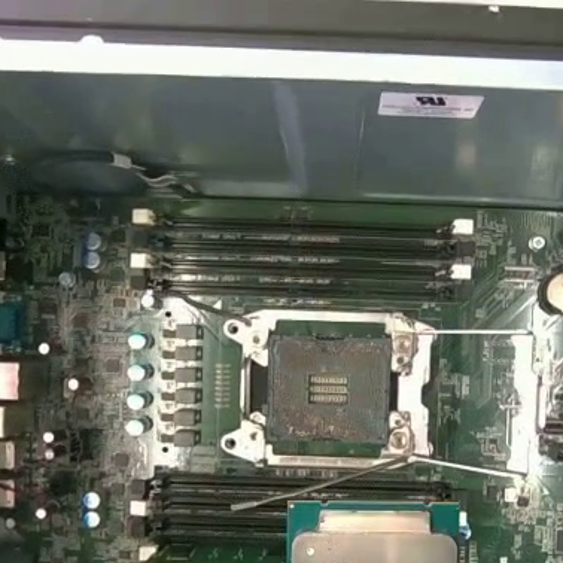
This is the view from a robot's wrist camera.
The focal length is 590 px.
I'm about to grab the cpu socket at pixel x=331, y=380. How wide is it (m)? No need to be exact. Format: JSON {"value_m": 0.09}
